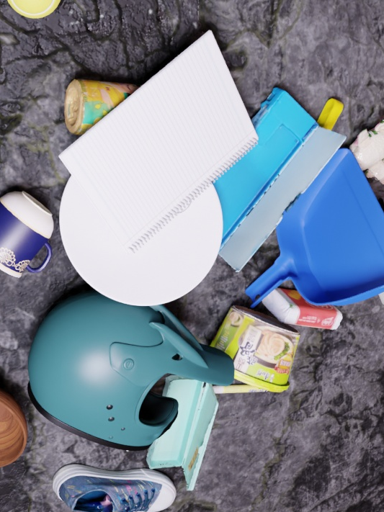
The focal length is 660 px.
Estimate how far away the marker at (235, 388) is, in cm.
116.3
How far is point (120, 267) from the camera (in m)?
0.893
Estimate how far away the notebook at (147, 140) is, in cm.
84.4
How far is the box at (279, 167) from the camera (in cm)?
93.6
